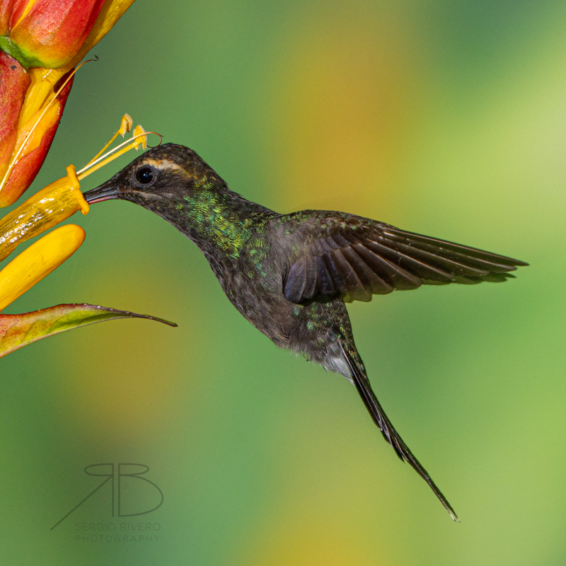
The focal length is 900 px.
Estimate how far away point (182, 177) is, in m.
0.159
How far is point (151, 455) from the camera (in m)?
0.252
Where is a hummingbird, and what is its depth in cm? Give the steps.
Pixel: (300, 264)
Edges: (119, 172), (505, 278)
Size in pixels = √((505 - 119)² + (278 - 172)²) = 400 px
Physical size ≈ 7.4 cm
Depth = focal length · physical size / size in pixels = 900 · 7.4 / 400 = 16.6 cm
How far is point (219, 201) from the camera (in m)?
0.166
